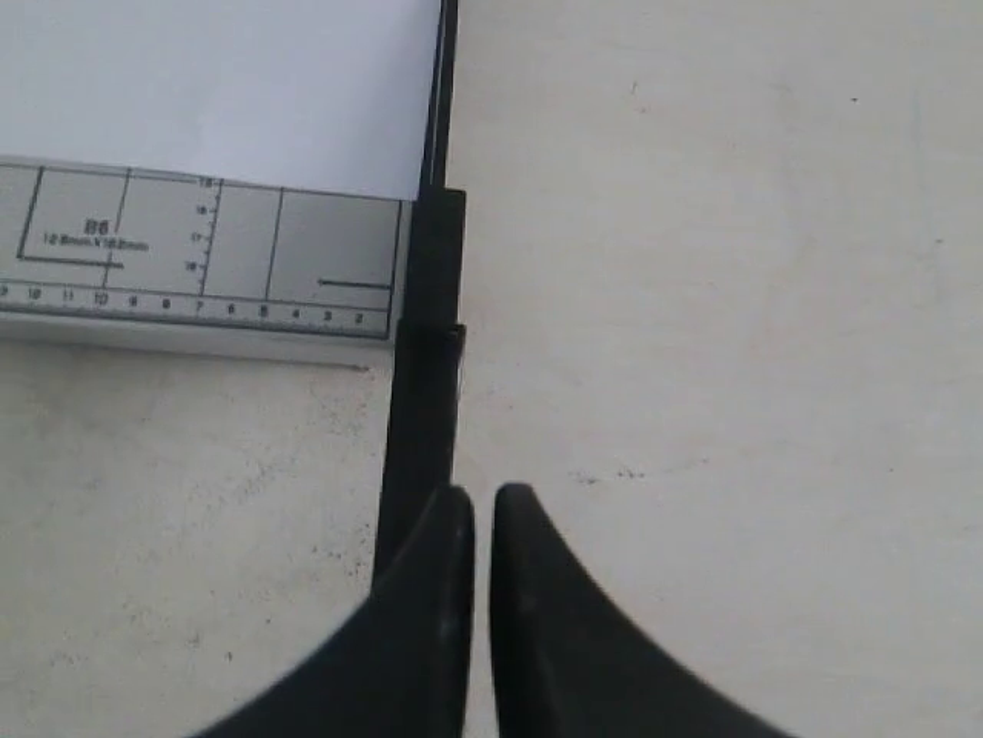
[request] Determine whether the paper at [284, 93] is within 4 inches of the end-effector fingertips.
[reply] Nope.
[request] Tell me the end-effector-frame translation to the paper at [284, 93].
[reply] Left by 2.8 inches, up by 2.3 inches and forward by 7.2 inches.
